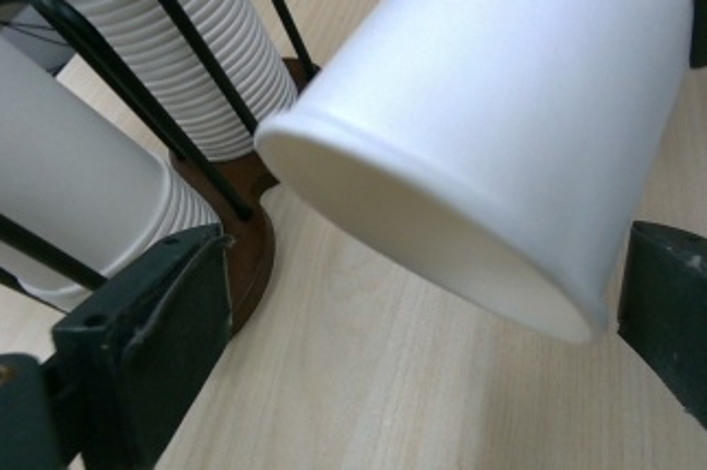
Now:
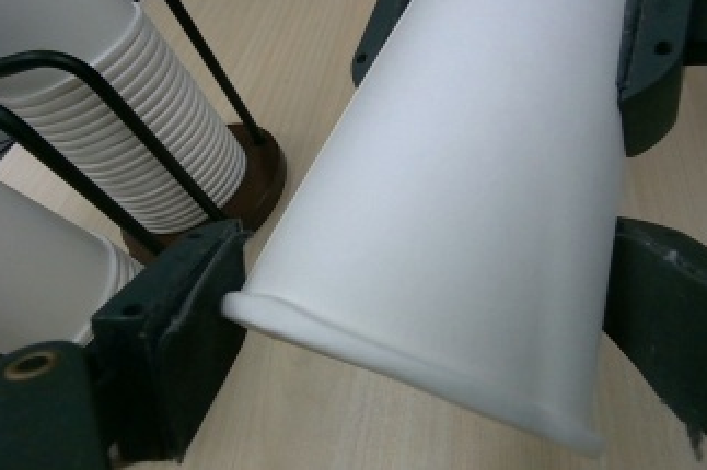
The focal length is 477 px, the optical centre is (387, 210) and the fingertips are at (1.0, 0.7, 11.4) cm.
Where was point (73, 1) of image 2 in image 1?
out of view
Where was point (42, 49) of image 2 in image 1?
out of view
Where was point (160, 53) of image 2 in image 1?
out of view
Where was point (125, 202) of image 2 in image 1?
[181, 124]
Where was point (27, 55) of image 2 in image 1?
out of view
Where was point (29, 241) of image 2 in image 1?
[92, 148]
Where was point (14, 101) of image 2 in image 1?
[81, 8]
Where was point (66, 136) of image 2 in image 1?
[130, 49]
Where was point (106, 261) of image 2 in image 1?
[159, 180]
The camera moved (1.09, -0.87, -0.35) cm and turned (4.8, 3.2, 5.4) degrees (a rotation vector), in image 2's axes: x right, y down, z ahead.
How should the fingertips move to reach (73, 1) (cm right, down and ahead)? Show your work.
Same point in image 1: out of view, so can't triangulate
Estimated depth ≈ 18.2 cm
Right of the camera ≈ -12.1 cm
Down from the camera ≈ -8.1 cm
From the fingertips = (right, down, depth) - fingertips = (-12.1, -8.1, 18.2) - (1.0, 0.7, 11.4) = (-13.1, -8.8, 6.8) cm
Is that point where the fingertips would close? no
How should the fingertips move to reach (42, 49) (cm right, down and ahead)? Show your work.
Same point in image 1: out of view, so can't triangulate
Estimated depth ≈ 18.1 cm
Right of the camera ≈ -13.3 cm
Down from the camera ≈ -6.2 cm
From the fingertips = (right, down, depth) - fingertips = (-13.3, -6.2, 18.1) - (1.0, 0.7, 11.4) = (-14.3, -6.9, 6.7) cm
Is that point where the fingertips would close? no
